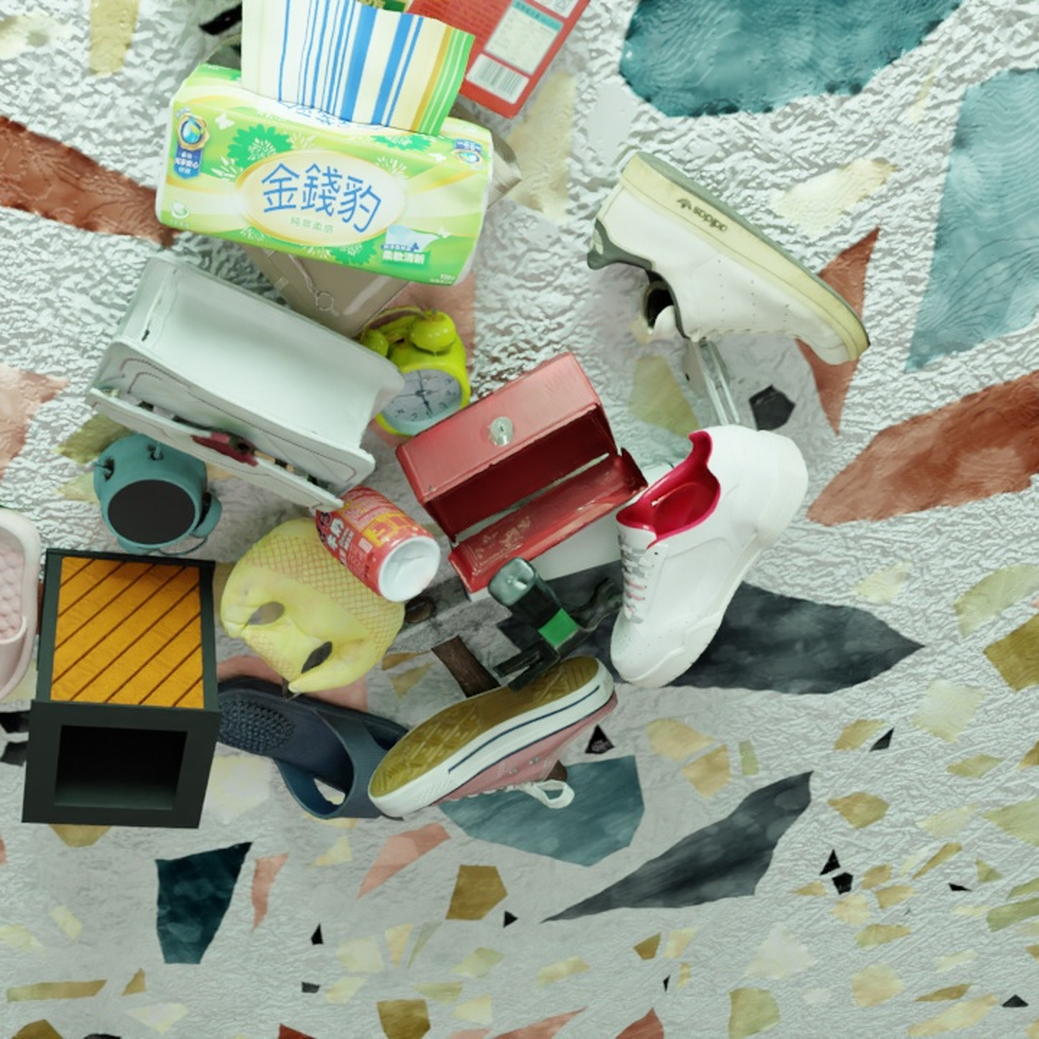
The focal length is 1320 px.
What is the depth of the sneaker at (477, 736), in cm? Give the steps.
Edge pixels: (369, 793), (615, 694)
Real span across the line of sight ≈ 23.8 cm
Span in the image = √((615 − 369)² + (793 − 694)²) = 265 px
Depth = focal length × real span ÷ span in the image = 1320 × 23.8 ÷ 265 = 118.6 cm
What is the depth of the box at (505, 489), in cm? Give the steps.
Edge pixels: (431, 519), (607, 419)
Real span across the line of sight ≈ 15.4 cm
Span in the image = √((607 − 431)² + (519 − 419)²) = 202 px
Depth = focal length × real span ÷ span in the image = 1320 × 15.4 ÷ 202 = 100.6 cm
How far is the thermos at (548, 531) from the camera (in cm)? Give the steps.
Edge pixels: (457, 573), (636, 463)
Real span across the line of sight ≈ 17.4 cm
Span in the image = √((636 − 457)² + (573 − 463)²) = 210 px
Depth = focal length × real span ÷ span in the image = 1320 × 17.4 ÷ 210 = 109.4 cm
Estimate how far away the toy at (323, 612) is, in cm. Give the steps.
Edge pixels: (244, 553), (371, 670)
Real span across the line of sight ≈ 14.3 cm
Span in the image = √((371 − 244)² + (670 − 553)²) = 173 px
Depth = focal length × real span ÷ span in the image = 1320 × 14.3 ÷ 173 = 109.1 cm
